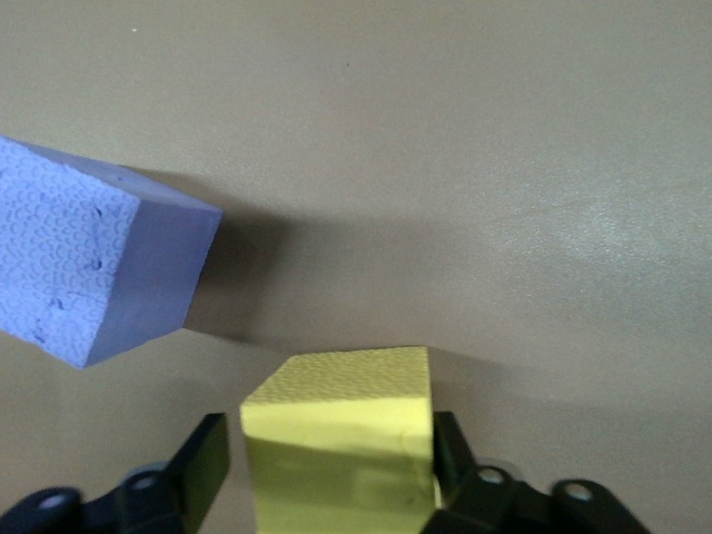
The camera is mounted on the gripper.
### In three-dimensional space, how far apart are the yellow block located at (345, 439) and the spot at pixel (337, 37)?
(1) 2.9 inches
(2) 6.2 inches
(2)

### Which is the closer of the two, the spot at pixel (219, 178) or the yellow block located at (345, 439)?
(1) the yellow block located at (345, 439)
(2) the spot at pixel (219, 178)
(1)

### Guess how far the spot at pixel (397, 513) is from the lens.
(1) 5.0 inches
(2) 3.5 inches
(1)

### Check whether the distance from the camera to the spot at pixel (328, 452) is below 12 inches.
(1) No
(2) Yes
(2)

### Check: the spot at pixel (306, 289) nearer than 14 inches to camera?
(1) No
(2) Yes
(2)

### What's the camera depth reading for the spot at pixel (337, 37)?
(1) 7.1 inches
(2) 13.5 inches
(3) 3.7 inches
(1)

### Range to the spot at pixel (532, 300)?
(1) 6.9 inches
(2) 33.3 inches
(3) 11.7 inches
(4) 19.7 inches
(1)

